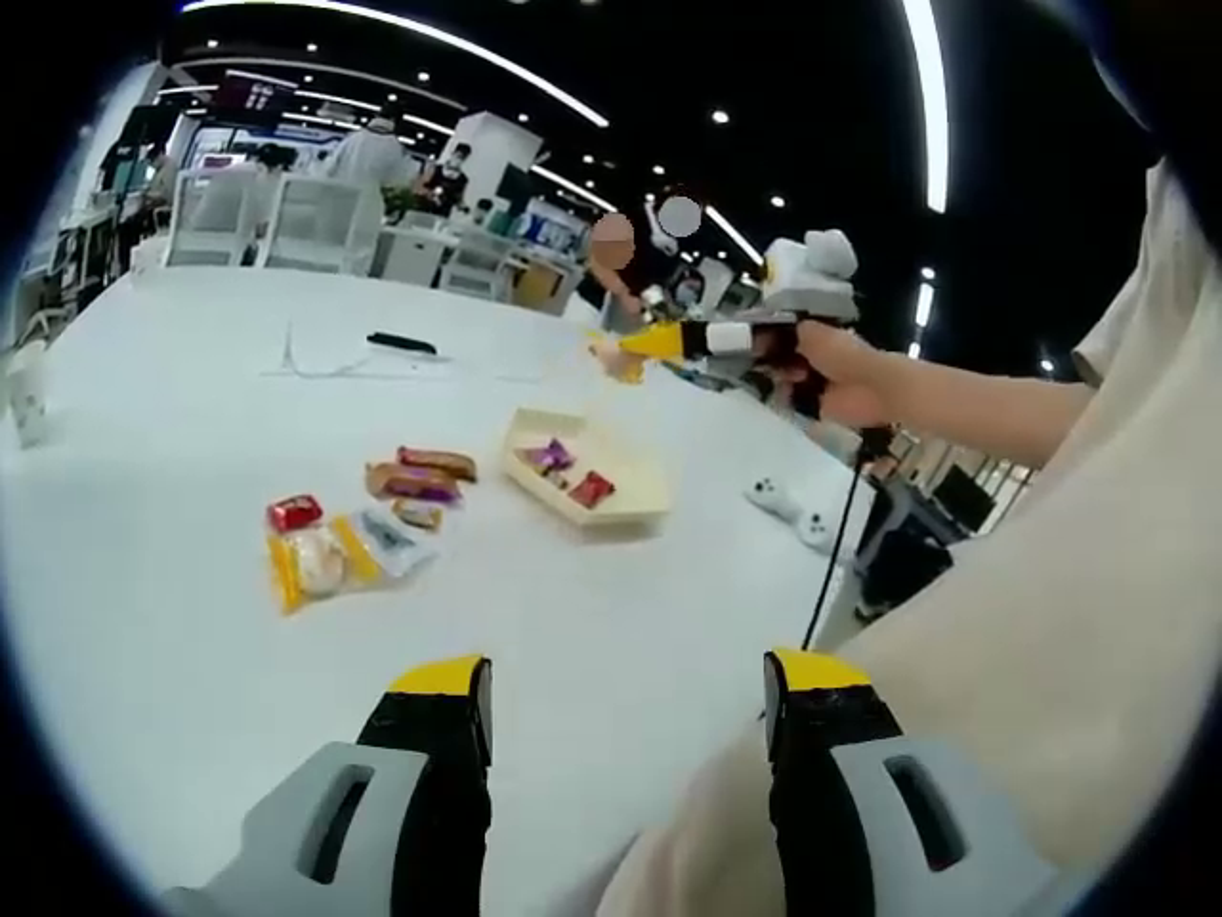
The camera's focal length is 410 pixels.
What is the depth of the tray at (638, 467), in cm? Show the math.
True size ≈ 21.0 cm
Opposite edges: (511, 427), (660, 517)
Size in the image = sqrt((660 - 511)^2 + (517 - 427)^2) = 174 px
Depth = focal length * true size / size in the image = 410 * 21.0 / 174 = 49.5 cm
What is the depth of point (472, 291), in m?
2.77
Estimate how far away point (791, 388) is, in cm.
31.0
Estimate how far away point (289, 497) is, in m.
0.24
